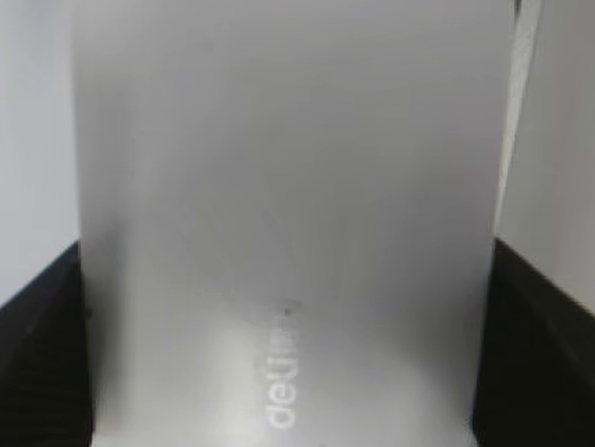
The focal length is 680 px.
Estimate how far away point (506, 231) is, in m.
0.178
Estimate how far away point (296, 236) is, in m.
0.095
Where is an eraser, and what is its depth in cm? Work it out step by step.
Pixel: (285, 149)
Opposite edges: (81, 200), (494, 200)
Span in pixels = 494 - 81 = 413 px
Physical span ≈ 5.8 cm
Depth = focal length × physical span / span in pixels = 680 × 5.8 / 413 = 9.5 cm
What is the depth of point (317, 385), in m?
0.101
